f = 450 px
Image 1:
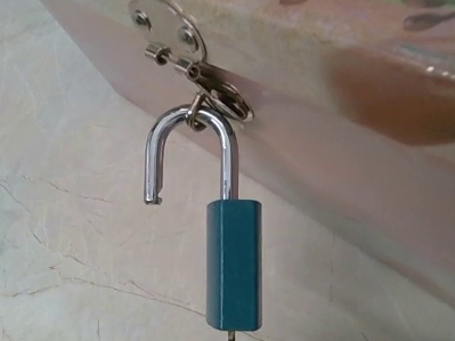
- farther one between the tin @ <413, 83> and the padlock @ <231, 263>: The padlock
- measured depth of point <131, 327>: 143 millimeters
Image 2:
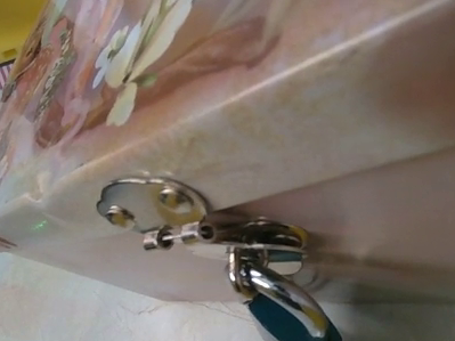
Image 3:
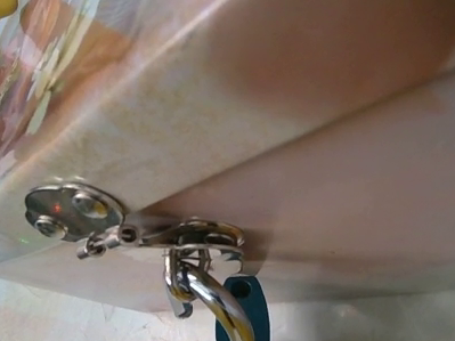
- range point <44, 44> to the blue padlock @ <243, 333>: 67 millimeters
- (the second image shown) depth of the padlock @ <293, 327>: 90 millimeters
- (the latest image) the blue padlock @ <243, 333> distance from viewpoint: 82 millimeters
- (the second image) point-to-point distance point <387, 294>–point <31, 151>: 88 millimeters
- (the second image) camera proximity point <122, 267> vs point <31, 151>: Point <31, 151>
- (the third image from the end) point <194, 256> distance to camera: 149 millimeters
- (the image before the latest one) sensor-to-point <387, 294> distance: 105 millimeters
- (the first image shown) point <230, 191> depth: 96 millimeters
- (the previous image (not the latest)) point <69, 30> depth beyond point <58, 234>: 28 millimeters
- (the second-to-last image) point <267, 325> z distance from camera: 92 millimeters
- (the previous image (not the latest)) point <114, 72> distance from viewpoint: 76 millimeters
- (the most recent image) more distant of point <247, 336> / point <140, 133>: Point <247, 336>
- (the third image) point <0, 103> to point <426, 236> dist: 96 millimeters
